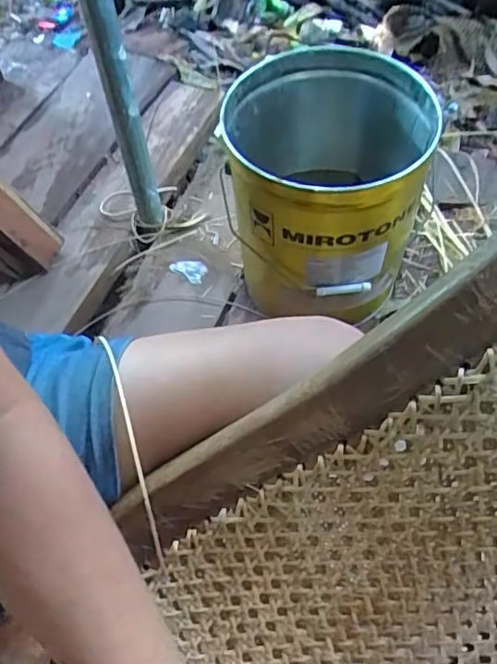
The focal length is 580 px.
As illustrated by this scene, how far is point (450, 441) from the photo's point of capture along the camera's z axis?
12.68 inches

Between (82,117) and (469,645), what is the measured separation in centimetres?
131.6

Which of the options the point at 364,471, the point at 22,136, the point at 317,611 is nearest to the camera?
the point at 364,471

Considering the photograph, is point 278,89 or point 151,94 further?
point 151,94

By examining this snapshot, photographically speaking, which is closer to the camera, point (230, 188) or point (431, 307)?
point (431, 307)

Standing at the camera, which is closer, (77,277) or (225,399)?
(225,399)

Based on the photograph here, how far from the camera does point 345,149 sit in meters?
0.976

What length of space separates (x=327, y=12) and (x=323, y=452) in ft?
6.781

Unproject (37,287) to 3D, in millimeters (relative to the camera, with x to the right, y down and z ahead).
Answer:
(-393, -83, 1098)

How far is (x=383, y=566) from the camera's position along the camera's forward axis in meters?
0.363

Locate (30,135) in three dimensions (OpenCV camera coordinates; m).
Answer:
(-0.485, -0.435, 1.321)

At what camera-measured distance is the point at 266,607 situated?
0.385 meters

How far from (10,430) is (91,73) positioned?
132.9 centimetres

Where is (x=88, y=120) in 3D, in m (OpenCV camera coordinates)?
(-0.364, -0.479, 1.351)

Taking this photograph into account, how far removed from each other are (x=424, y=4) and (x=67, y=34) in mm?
1133

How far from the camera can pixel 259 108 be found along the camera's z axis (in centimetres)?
92.7

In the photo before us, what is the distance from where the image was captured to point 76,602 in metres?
0.288

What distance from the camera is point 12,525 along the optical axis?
11.07 inches

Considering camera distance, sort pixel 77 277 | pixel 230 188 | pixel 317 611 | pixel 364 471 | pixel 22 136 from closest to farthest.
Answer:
pixel 364 471 → pixel 317 611 → pixel 230 188 → pixel 77 277 → pixel 22 136

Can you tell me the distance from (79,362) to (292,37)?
1.959 m

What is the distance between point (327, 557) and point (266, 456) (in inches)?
3.12

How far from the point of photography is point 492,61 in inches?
72.27

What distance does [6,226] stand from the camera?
977 mm
